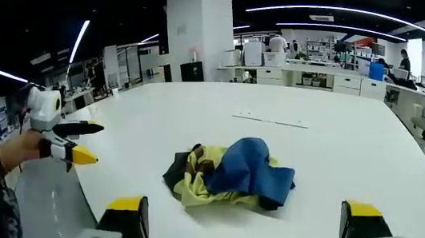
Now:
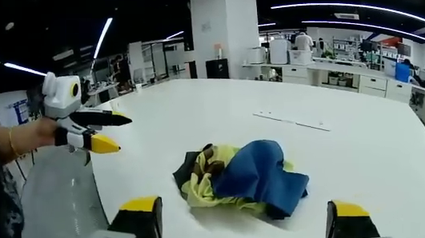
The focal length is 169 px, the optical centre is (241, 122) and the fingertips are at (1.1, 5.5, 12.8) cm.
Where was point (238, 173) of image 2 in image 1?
[229, 170]
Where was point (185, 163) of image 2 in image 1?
[175, 163]
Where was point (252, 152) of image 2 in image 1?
[242, 150]
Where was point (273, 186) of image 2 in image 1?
[263, 180]
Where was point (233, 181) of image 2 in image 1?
[225, 178]
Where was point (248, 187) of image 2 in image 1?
[241, 182]
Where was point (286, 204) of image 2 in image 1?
[277, 196]
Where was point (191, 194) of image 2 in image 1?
[186, 193]
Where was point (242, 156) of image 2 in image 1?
[232, 153]
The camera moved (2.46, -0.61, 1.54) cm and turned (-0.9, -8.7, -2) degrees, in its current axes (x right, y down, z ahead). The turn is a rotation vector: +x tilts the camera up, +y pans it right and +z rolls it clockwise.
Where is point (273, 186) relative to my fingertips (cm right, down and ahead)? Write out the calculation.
Match in image 1: (263, 180)
Lens distortion: too large to triangulate
Estimated depth ≈ 25.1 cm
Right of the camera ≈ 5.0 cm
Down from the camera ≈ 10.1 cm
Offset = (right, down, depth) - fingertips = (5.0, 10.1, 25.1) - (1.1, 5.5, 12.8) = (3.9, 4.6, 12.3) cm
Between the fingers? no
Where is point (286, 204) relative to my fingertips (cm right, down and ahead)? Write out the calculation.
Match in image 1: (277, 196)
Lens distortion: too large to triangulate
Estimated depth ≈ 23.0 cm
Right of the camera ≈ 6.8 cm
Down from the camera ≈ 12.5 cm
Offset = (right, down, depth) - fingertips = (6.8, 12.5, 23.0) - (1.1, 5.5, 12.8) = (5.7, 7.0, 10.2) cm
Between the fingers? no
